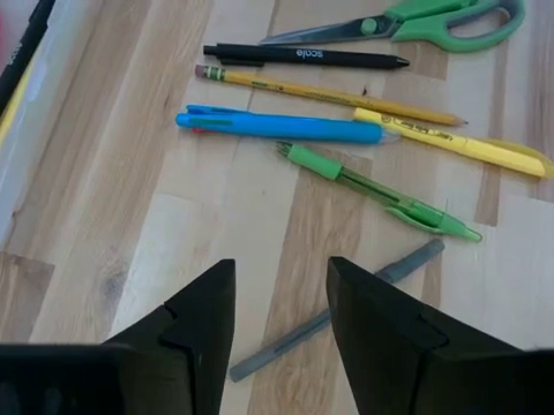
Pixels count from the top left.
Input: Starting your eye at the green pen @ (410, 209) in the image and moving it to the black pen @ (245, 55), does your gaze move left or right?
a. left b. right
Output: a
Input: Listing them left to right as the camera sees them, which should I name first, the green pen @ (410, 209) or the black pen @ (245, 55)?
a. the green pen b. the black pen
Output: b
